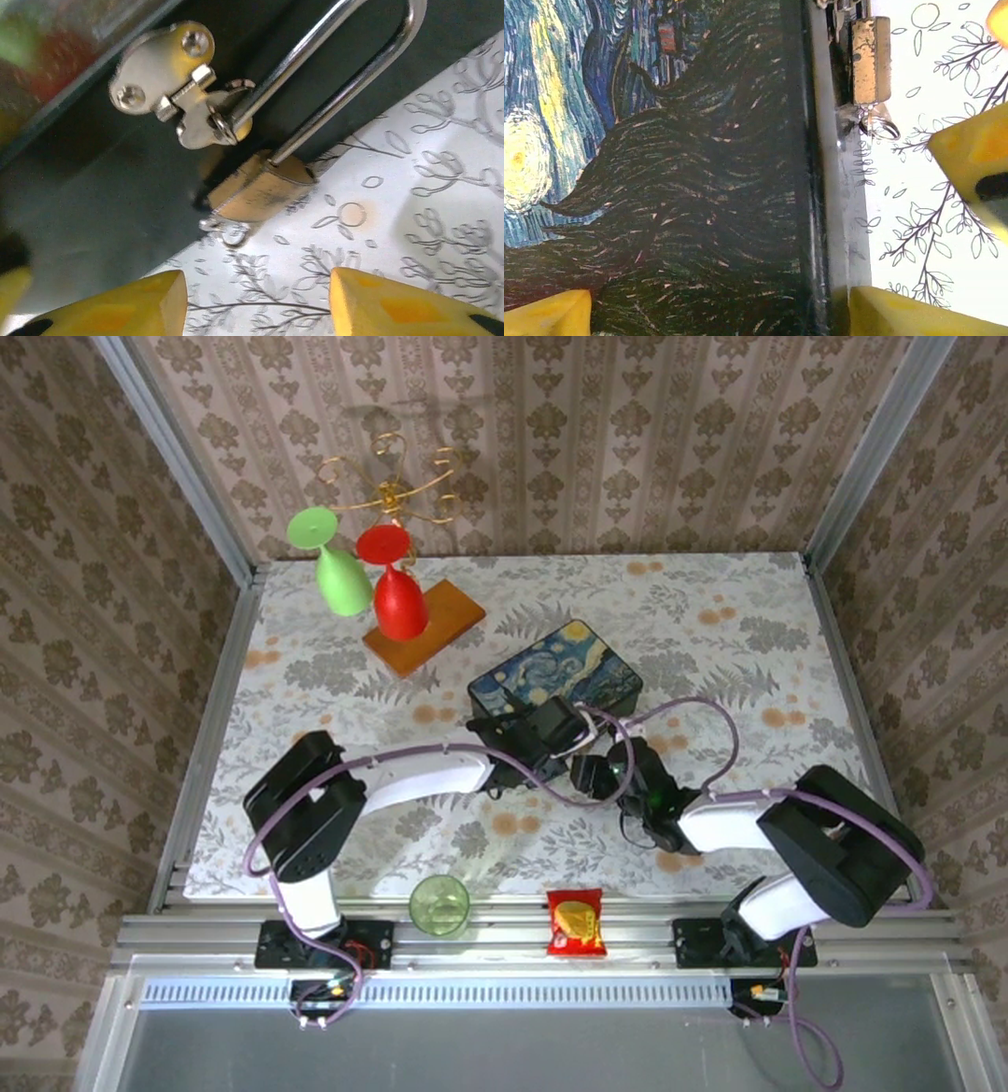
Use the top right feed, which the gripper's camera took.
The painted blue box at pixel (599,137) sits 5.5 cm from the gripper's fingertips.
